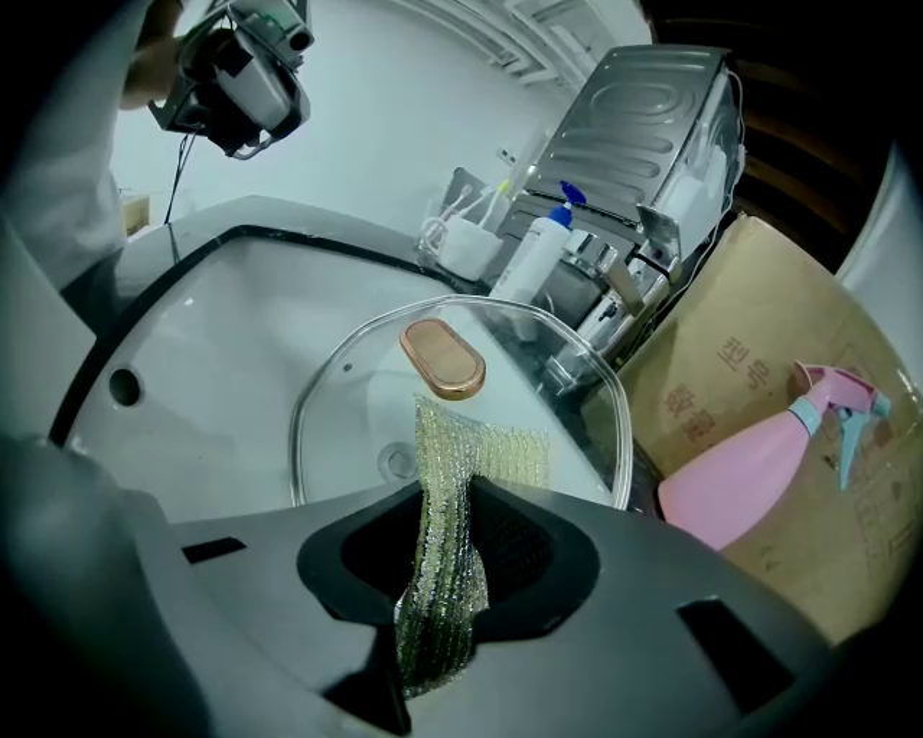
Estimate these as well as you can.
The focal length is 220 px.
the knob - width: 4 centimetres.
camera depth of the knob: 13 centimetres.
